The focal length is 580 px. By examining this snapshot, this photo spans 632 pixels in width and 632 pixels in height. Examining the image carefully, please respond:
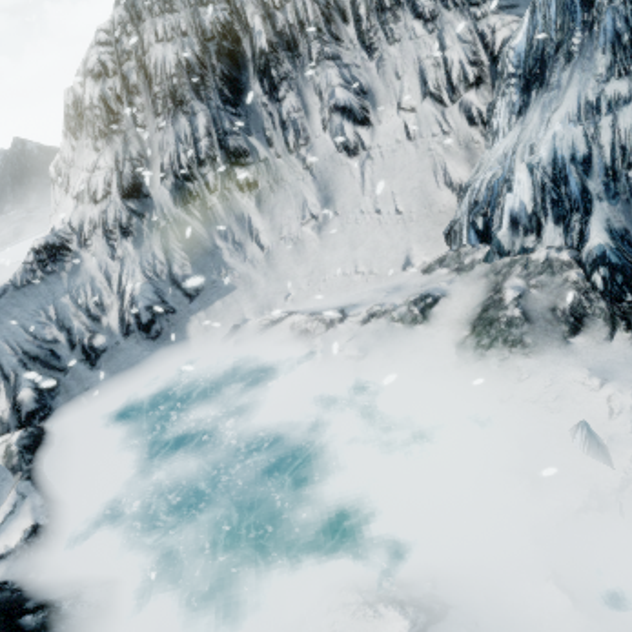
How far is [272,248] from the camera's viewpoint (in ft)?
25.5

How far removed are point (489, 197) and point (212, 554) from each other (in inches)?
179

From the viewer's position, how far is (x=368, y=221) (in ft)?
24.8

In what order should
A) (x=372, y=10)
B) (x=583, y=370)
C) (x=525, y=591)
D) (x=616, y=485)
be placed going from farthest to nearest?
(x=372, y=10), (x=583, y=370), (x=616, y=485), (x=525, y=591)

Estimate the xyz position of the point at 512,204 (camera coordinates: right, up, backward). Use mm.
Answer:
(1771, 1048, -5602)

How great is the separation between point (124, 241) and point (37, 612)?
538 cm

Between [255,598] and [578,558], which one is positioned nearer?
[578,558]

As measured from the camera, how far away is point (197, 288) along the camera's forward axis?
295 inches

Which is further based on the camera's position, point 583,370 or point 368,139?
point 368,139

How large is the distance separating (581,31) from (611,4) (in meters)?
0.38

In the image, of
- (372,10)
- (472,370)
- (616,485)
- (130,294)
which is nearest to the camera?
(616,485)

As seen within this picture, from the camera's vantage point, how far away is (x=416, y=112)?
321 inches

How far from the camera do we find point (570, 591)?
312 cm

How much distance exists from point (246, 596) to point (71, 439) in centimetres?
294

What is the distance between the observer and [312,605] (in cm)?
344

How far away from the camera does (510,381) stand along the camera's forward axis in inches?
178

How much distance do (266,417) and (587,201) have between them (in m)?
3.31

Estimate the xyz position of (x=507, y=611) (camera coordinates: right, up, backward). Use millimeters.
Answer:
(902, -1421, -3101)

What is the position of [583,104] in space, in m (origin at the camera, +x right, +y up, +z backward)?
(2.50, 2.03, -5.81)

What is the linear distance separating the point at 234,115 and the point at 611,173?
537 cm

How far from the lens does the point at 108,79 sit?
9019mm

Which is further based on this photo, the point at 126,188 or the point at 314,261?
the point at 126,188

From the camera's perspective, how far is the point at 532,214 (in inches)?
215
